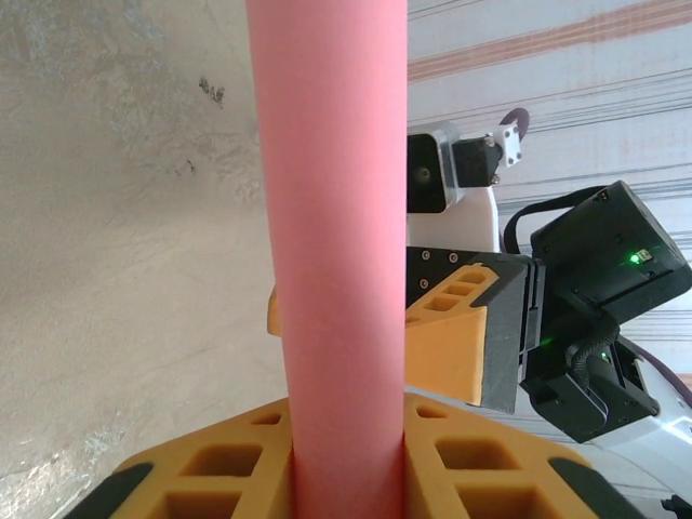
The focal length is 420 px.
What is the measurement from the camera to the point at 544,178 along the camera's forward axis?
60.8 cm

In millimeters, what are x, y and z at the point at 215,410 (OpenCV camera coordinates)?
(-99, 120, 329)

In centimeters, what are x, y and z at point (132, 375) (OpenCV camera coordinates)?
(-13.1, 7.4, 26.2)

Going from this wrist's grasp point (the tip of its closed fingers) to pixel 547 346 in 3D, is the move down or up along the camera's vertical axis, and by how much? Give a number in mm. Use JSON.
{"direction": "down", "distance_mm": 20}

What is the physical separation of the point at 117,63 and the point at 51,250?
0.418ft

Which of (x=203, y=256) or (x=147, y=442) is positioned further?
(x=203, y=256)

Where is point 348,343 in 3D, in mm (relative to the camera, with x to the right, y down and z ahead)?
(1, 13, 64)

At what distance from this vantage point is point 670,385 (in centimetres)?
30.8

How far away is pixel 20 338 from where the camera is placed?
204 mm

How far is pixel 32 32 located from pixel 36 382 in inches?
7.11

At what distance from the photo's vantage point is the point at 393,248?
0.212 feet

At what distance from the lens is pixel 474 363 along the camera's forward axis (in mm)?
139

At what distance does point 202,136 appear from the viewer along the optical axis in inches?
13.15

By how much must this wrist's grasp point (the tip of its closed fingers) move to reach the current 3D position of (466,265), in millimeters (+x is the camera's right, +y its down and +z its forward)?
(55, -30, 96)

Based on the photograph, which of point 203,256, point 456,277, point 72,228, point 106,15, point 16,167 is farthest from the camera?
point 203,256

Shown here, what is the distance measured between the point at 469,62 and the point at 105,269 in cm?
55.3

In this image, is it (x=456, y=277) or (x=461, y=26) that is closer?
(x=456, y=277)

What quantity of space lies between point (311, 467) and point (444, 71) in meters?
0.640

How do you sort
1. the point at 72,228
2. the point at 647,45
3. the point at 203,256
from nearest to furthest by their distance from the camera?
the point at 72,228 → the point at 203,256 → the point at 647,45

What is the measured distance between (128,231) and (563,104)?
0.571m

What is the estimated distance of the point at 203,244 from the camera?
1.077 feet

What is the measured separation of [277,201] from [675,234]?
2.278 feet

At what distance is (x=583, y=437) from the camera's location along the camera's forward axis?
10.65 inches

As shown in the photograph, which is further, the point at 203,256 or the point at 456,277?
the point at 203,256

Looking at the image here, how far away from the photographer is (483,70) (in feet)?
1.948

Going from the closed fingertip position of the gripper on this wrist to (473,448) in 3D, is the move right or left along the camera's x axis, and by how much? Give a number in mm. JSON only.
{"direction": "right", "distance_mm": 22}

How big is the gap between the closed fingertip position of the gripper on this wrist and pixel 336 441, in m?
0.028
